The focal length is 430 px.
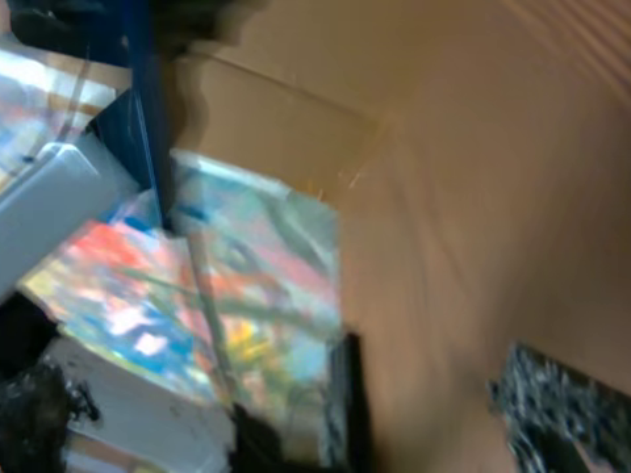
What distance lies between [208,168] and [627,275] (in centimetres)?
74.3

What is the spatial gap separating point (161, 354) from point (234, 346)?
27.0 cm

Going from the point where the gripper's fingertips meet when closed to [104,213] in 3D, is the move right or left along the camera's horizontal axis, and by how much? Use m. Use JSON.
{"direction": "left", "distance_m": 0.133}

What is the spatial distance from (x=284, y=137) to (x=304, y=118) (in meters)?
0.054

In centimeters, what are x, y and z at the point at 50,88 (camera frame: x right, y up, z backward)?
(-51.3, 28.7, -77.2)

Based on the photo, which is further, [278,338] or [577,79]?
[278,338]

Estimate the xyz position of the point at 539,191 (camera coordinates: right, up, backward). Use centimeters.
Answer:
(18.7, 3.8, -37.7)

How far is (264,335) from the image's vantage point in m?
1.308

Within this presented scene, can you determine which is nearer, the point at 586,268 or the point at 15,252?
the point at 15,252

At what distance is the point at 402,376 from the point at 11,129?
899mm

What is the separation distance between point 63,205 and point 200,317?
3.392ft

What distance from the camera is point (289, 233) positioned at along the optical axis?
1.004 metres

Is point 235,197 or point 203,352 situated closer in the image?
point 235,197

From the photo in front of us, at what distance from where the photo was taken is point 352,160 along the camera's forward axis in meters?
0.851

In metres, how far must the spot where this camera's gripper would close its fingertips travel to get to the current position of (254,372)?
1.447

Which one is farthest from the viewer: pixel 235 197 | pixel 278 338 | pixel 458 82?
pixel 278 338

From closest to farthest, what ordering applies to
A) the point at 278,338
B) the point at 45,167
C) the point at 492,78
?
the point at 45,167
the point at 492,78
the point at 278,338

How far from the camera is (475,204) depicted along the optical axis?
455 mm

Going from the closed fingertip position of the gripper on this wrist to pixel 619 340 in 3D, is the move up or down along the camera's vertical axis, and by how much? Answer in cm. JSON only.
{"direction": "down", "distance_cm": 2.9}

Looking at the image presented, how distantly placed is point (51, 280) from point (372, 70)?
1.030m

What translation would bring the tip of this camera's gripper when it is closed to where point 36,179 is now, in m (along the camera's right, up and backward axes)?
(-0.171, 0.072, -0.164)

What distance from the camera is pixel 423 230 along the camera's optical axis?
53.6 centimetres

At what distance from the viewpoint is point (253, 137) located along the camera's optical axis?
81.9 centimetres

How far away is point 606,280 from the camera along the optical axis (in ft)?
0.972

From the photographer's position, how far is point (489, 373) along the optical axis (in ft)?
1.193

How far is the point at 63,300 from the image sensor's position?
1.208 metres

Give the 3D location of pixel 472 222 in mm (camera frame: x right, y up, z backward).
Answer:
(158, 14, -450)
